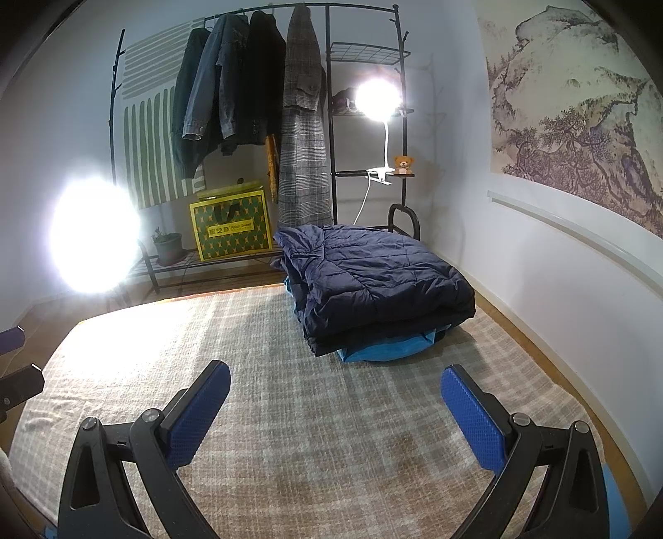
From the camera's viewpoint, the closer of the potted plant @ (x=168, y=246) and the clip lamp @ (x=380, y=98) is the clip lamp.
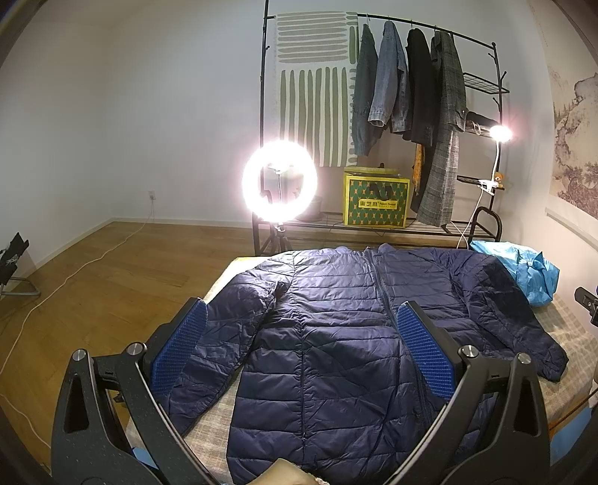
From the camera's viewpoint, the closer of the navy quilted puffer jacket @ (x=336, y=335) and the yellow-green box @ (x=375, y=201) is the navy quilted puffer jacket.
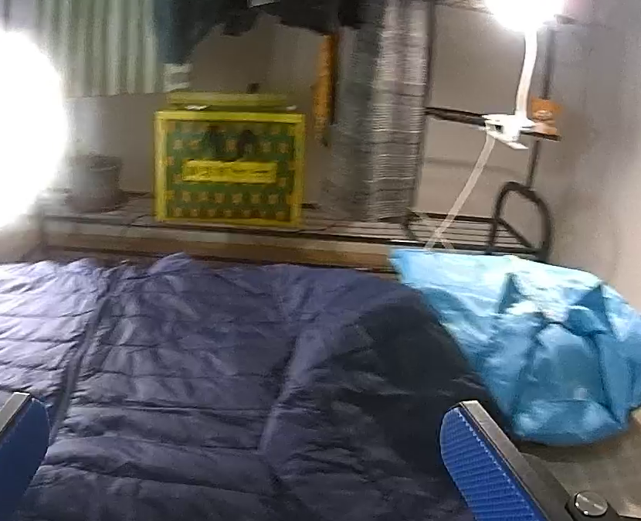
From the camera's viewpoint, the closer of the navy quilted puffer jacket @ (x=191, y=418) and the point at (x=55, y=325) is the navy quilted puffer jacket @ (x=191, y=418).
